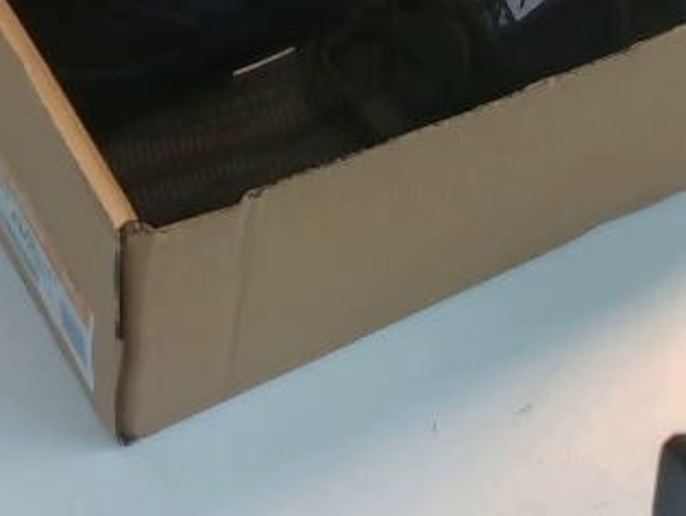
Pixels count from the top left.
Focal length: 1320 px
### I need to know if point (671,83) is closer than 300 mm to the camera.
nope

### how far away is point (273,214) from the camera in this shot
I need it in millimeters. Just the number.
350

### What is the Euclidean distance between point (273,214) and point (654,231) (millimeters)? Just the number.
212

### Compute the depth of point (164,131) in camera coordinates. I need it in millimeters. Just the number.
470

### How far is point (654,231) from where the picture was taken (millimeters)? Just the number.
513

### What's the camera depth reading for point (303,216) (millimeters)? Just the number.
361

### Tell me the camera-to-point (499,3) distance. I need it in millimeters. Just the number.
475

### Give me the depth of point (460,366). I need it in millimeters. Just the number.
466

